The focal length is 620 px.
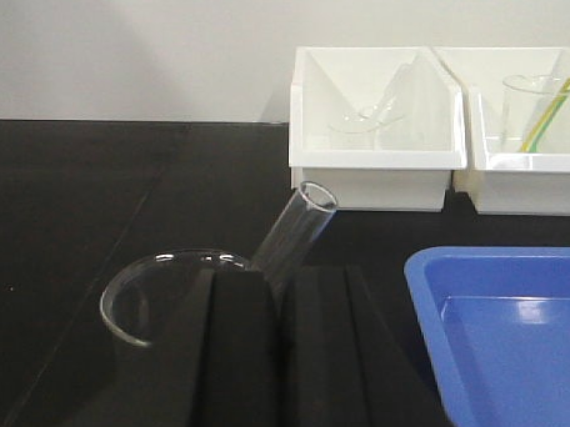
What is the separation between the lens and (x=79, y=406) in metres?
0.366

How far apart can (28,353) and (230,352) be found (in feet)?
1.185

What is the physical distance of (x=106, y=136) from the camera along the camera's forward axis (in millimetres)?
768

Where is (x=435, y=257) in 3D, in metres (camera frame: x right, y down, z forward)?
(0.107, 0.031, 0.445)

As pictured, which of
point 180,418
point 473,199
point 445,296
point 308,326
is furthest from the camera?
point 473,199

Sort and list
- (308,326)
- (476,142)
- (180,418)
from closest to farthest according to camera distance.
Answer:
(180,418), (308,326), (476,142)

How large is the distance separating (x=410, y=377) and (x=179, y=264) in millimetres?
251

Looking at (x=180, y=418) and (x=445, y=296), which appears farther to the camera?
(x=445, y=296)

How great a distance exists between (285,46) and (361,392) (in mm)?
731

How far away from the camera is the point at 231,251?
1.698ft

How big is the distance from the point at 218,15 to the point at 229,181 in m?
0.248

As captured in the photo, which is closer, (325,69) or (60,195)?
(60,195)

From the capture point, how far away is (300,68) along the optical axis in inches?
24.89

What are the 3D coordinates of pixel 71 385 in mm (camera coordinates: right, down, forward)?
(-128, 102, 383)

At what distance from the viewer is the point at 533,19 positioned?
0.740 metres

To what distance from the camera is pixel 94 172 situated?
2.186 feet

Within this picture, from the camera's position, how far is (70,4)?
30.12 inches

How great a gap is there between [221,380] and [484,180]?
0.499 meters

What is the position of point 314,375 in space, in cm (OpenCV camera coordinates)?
(0.4, 2.1, 8.4)

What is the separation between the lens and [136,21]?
77.0 cm

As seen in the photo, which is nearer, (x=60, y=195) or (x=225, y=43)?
(x=60, y=195)

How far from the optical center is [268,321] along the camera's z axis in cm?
9.8

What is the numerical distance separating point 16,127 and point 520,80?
0.629 metres
